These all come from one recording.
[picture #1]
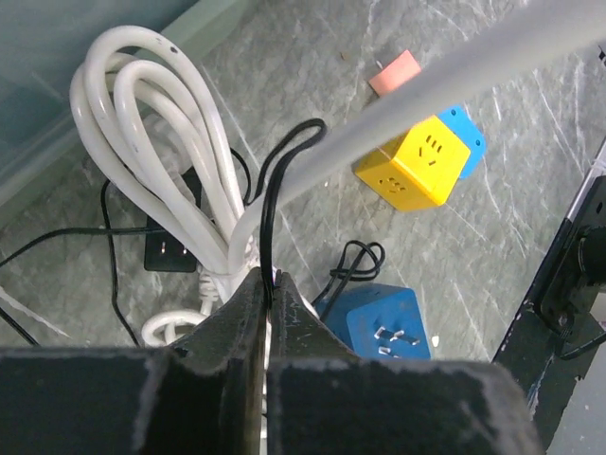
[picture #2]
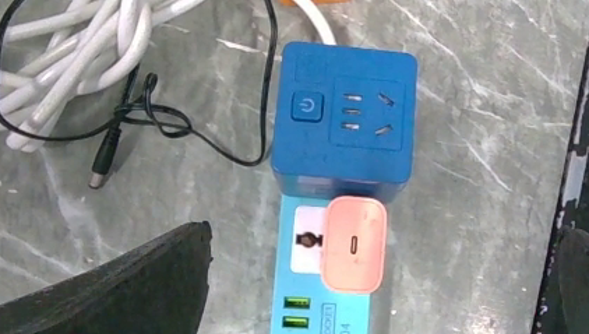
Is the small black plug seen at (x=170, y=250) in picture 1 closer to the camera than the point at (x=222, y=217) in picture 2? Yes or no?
Yes
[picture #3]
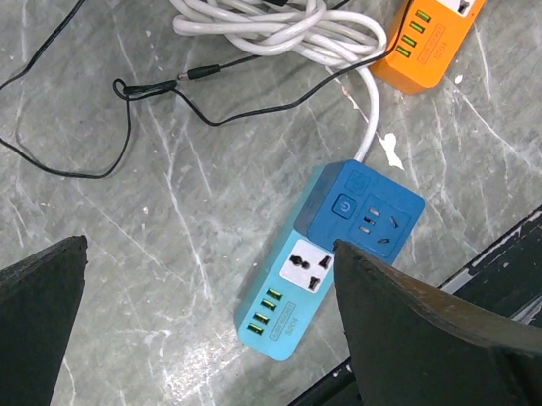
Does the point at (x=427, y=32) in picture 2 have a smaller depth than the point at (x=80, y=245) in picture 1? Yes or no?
No
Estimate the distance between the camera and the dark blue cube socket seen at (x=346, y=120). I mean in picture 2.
25.7 centimetres
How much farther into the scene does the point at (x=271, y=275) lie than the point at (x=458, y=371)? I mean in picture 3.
26.4 centimetres
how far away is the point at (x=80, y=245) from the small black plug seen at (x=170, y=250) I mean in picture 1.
6.5 centimetres
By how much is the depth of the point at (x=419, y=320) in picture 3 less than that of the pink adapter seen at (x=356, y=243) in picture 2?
18.1 centimetres
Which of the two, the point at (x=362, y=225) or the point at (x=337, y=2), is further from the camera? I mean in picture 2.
The point at (x=337, y=2)
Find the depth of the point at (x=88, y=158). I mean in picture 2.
35.2 centimetres
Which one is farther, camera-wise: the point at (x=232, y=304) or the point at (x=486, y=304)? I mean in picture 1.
The point at (x=486, y=304)
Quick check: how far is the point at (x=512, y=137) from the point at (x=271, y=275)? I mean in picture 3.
24.4 centimetres
